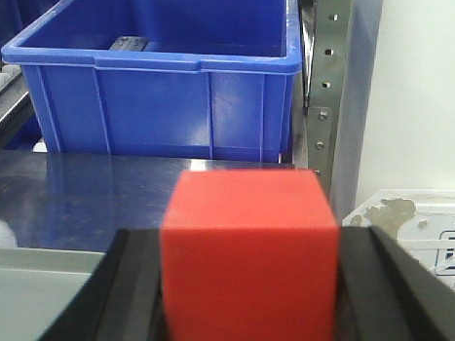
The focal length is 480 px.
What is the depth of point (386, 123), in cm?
78.4
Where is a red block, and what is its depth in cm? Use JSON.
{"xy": [249, 248], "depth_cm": 8.8}
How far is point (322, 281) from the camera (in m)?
0.094
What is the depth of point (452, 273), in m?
0.862
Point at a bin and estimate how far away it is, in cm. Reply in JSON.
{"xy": [161, 88], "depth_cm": 55.8}
